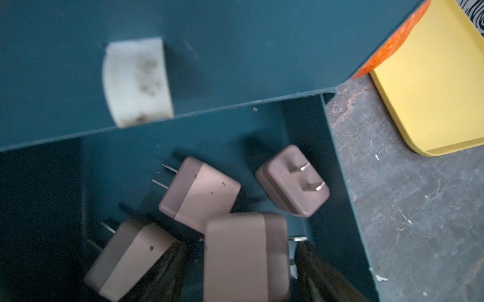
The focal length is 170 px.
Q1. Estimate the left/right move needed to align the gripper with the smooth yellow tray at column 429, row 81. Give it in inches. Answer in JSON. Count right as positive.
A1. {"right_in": 13.4}

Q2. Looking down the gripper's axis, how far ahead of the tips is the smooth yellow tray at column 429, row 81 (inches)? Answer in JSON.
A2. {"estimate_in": 10.4}

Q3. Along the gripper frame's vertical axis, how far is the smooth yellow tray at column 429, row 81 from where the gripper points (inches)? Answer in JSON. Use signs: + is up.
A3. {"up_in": 2.3}

